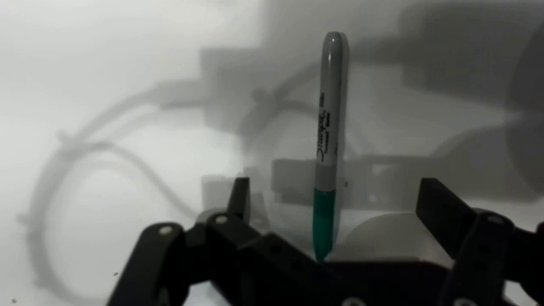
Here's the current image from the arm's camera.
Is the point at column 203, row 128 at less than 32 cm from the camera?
yes
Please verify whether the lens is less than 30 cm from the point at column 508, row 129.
yes
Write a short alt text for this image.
A grey and green marker lies on a white surface between the black fingers of a gripper.
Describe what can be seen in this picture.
A grey marker with a green end lies on a pale surface, with black gripper fingers reaching in from the bottom. Soft grey shadows, some of them curved like cables, fall across the surface.
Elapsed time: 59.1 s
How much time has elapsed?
The elapsed time is 59.1 s.
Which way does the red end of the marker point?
The marker's coloured end is green, not red, and it points toward the bottom of the photo.
